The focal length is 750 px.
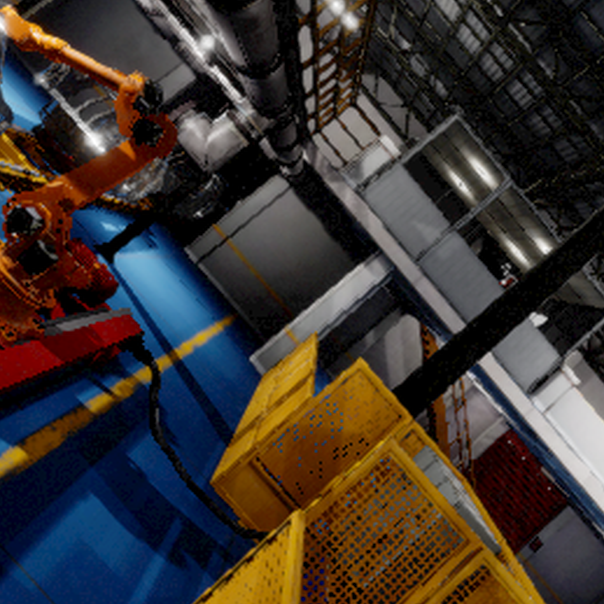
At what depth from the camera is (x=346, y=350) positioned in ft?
95.1

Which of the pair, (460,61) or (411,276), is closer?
(411,276)

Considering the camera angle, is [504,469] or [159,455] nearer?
[159,455]

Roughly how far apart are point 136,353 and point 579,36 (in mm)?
10100

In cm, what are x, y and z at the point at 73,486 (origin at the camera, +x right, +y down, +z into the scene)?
(-173, 142, 658)

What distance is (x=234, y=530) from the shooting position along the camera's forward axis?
28.9 feet

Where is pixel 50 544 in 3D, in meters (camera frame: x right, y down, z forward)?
(-1.64, 1.62, 5.72)

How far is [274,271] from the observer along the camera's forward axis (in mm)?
20918

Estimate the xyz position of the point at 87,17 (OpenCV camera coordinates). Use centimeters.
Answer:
(-553, -773, 2067)

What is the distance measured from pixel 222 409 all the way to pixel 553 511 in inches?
847

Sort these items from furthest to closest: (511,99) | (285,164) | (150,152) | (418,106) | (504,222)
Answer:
1. (418,106)
2. (504,222)
3. (511,99)
4. (285,164)
5. (150,152)

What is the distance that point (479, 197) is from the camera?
20.3 m

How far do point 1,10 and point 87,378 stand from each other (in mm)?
3806

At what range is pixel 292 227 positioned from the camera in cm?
2081

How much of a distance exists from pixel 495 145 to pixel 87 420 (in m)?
18.2

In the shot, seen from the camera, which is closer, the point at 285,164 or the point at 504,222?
the point at 285,164

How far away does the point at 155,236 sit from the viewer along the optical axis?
18.6 m

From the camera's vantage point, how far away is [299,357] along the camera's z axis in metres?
14.9

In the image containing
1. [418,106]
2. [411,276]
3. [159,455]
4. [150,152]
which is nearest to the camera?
[150,152]

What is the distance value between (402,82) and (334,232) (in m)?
9.42

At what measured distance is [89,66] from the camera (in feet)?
20.8

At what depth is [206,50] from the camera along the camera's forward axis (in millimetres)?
12698

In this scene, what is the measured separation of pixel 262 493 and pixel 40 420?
315 centimetres
